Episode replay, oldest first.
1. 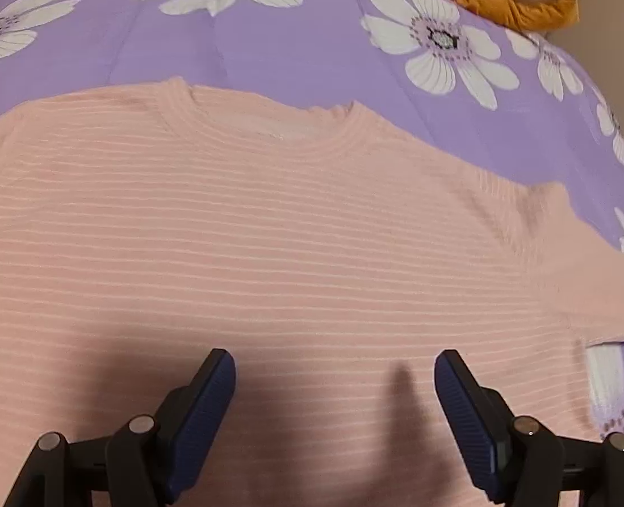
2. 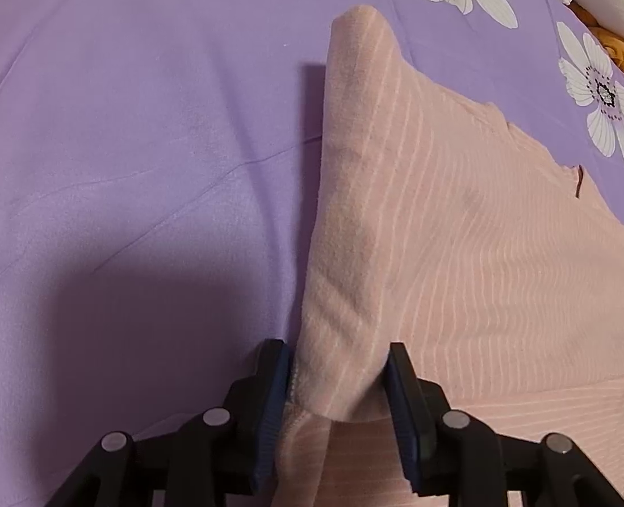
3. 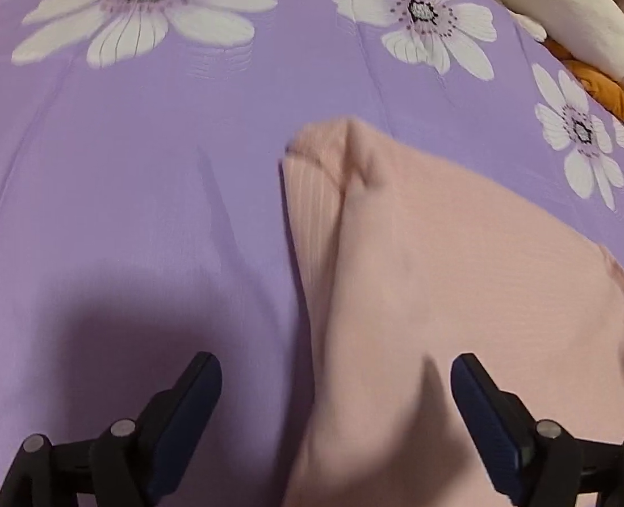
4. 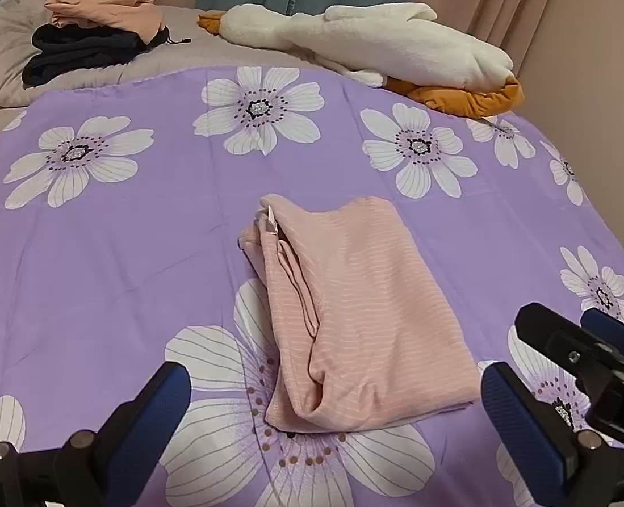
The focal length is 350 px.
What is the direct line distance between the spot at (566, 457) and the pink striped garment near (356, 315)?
approx. 25.1 centimetres
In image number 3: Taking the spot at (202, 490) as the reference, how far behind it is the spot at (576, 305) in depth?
approx. 10.4 centimetres
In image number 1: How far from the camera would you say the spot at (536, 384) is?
approx. 14.6 centimetres
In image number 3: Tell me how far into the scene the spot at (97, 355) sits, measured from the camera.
approx. 11.3 centimetres
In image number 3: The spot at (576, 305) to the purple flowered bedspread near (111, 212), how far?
approx. 30.5 centimetres
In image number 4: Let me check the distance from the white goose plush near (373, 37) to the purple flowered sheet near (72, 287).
approx. 69.6 centimetres
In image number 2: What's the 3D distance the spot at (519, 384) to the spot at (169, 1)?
approx. 27.1 centimetres
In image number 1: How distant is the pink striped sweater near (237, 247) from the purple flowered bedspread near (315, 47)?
approx. 23.5 centimetres
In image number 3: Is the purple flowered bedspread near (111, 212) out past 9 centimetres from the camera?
yes
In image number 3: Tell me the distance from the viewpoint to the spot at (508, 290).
approx. 18.5 centimetres
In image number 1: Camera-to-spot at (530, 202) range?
approx. 21.9 centimetres
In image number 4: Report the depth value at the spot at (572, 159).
approx. 111.8 centimetres
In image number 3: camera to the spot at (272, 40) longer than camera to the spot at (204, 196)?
yes
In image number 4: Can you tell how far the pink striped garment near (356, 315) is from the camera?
approx. 30.3 centimetres
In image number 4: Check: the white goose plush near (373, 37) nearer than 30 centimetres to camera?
no
